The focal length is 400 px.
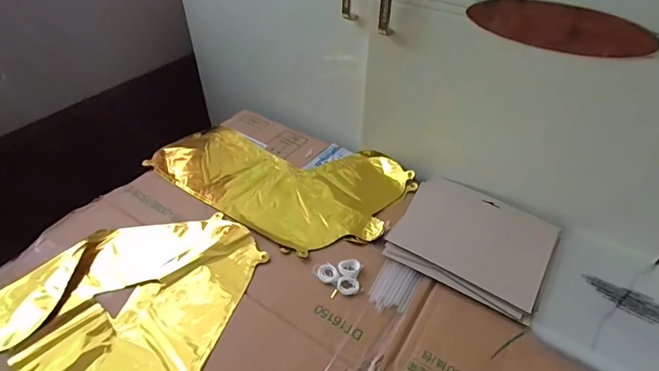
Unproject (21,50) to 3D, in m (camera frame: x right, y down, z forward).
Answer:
(-0.610, -0.267, 0.799)

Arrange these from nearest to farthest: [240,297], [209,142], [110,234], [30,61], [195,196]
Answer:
[240,297], [110,234], [195,196], [209,142], [30,61]

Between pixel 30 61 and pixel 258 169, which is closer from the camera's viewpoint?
pixel 258 169

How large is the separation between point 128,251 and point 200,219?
0.349 ft

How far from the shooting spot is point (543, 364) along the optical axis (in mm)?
445

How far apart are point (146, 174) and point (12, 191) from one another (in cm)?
41.7

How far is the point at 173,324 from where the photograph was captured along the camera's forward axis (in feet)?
1.537

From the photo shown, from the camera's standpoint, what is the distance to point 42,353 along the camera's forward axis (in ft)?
1.445

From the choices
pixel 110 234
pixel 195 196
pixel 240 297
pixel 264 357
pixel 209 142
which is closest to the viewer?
pixel 264 357

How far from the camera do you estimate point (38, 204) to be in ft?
3.041

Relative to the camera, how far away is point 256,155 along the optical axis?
70.8cm

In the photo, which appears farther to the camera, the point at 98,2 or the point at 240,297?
the point at 98,2

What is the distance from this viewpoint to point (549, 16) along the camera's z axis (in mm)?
456

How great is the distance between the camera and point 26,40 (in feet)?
2.614

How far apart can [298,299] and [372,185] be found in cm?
24.1

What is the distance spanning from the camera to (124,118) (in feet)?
3.410

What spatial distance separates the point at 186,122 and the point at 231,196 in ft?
2.268

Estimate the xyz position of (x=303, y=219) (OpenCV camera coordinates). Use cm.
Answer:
(-3.7, 4.9, 59.0)

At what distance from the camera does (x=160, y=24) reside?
3.393 ft

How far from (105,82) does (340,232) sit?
31.97 inches

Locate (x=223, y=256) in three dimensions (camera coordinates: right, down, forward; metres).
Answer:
(-0.140, 0.094, 0.536)

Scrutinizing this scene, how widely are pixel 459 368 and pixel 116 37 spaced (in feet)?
3.352
